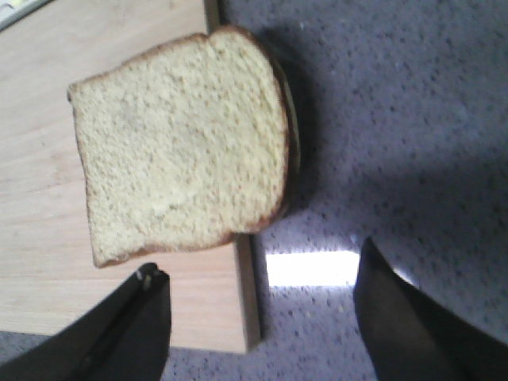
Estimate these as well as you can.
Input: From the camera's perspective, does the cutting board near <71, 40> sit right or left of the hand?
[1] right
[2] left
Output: [2] left
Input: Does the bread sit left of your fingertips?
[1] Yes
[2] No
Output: [1] Yes
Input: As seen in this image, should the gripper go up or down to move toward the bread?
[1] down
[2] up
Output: [2] up
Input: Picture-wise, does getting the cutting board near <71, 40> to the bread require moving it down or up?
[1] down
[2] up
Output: [1] down
